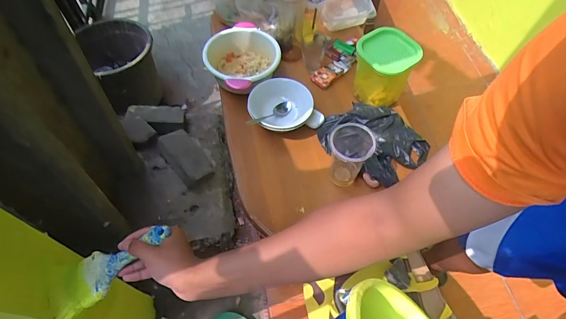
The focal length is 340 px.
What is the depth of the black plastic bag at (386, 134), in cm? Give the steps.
Edges: (327, 116), (397, 182)
Real size across the line of sight ~ 23.3 cm
Size in pixels = sqrt((397 - 327)**2 + (182 - 116)**2) = 96 px
Distance from the camera = focal length * real size / size in pixels = 340 * 23.3 / 96 = 82.5 cm
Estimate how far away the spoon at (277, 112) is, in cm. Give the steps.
Edges: (248, 124), (291, 103)
Real size across the line of sight ~ 11.6 cm
Size in pixels = sqrt((291 - 248)**2 + (124 - 103)**2) = 48 px
Distance from the camera = focal length * real size / size in pixels = 340 * 11.6 / 48 = 82.2 cm
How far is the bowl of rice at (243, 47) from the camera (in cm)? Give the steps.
Edges: (202, 59), (281, 59)
Real size across the line of sight ~ 21.1 cm
Size in pixels = 281 - 202 = 79 px
Distance from the camera = focal length * real size / size in pixels = 340 * 21.1 / 79 = 90.8 cm
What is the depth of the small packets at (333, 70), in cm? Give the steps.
Edges: (314, 83), (355, 57)
Real size across the line of sight ~ 13.9 cm
Size in pixels = sqrt((355 - 314)**2 + (83 - 57)**2) = 49 px
Distance from the camera = focal length * real size / size in pixels = 340 * 13.9 / 49 = 96.4 cm
